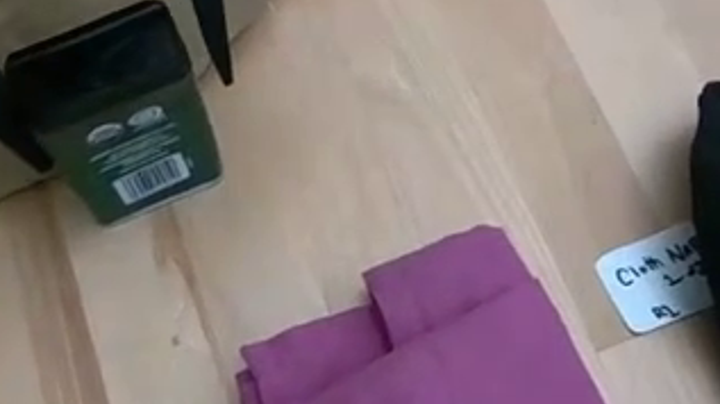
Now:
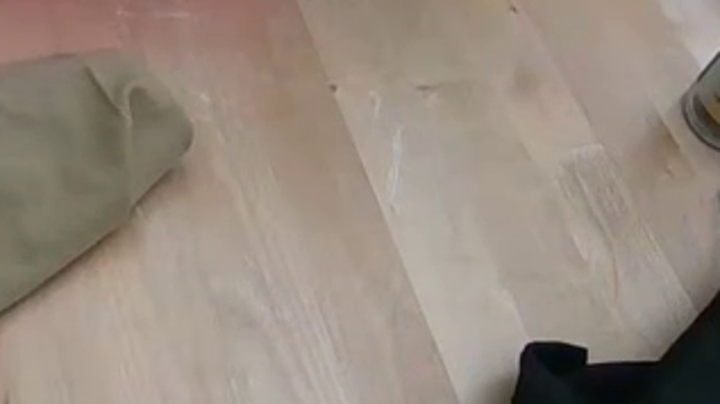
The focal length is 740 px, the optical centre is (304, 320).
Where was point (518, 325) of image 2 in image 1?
[692, 72]
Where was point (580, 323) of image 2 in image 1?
out of view
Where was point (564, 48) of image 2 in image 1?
out of view
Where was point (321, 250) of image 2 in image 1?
[464, 19]
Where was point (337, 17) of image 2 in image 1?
out of view
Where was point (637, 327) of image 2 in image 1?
out of view
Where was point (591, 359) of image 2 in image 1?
out of view
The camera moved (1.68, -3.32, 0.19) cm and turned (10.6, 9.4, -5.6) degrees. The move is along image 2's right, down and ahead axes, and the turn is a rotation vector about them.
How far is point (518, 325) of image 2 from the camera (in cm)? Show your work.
Match in image 1: (692, 72)
Lens distortion: small
Corrected for the turn = (692, 72) rotated by (-10.6, -9.4, 5.6) degrees = (550, 257)
Parallax in y = 257 - 325 = -68 px
Pixels from centre = 257 - 320 = -63 px
Depth = (focal length · move down - pixels from centre · move ahead) / parallax = (740 · (-3.32) - (-63) · 0.19) / (-68) = (-2456.8 - (-11.97)) / (-68) = -2444.83 / (-68) = 36.0 cm
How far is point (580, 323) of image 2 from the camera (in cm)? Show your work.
Match in image 1: out of view, so can't triangulate
Estimated depth ≈ 35.8 cm
